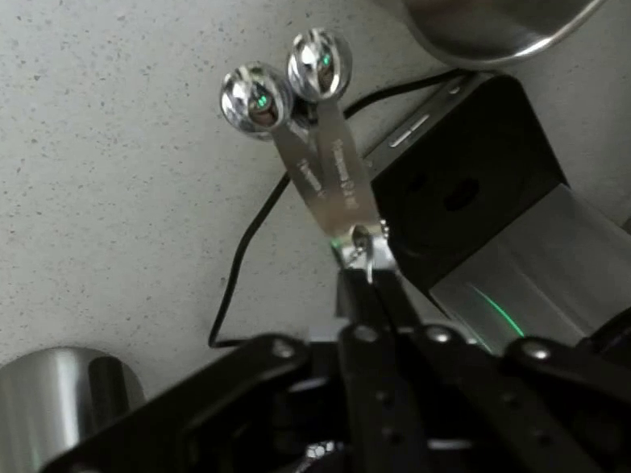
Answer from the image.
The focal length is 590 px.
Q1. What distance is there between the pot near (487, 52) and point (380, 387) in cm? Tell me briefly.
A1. Approximately 32.5 cm.

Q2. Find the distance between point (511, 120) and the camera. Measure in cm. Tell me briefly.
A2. Roughly 51.6 cm from the viewpoint.

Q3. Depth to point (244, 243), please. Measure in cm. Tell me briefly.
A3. Roughly 46.9 cm.

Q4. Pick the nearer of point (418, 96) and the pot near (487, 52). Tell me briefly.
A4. The pot near (487, 52).

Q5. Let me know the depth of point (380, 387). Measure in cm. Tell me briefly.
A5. 10.1 cm or so.

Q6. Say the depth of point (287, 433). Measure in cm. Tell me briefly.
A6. Roughly 12.3 cm from the viewpoint.

